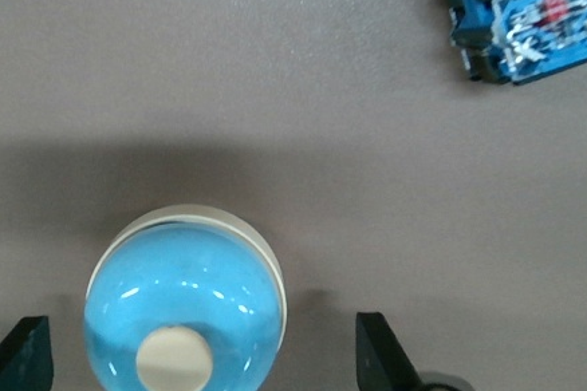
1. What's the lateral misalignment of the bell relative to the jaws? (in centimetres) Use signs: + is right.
-0.3
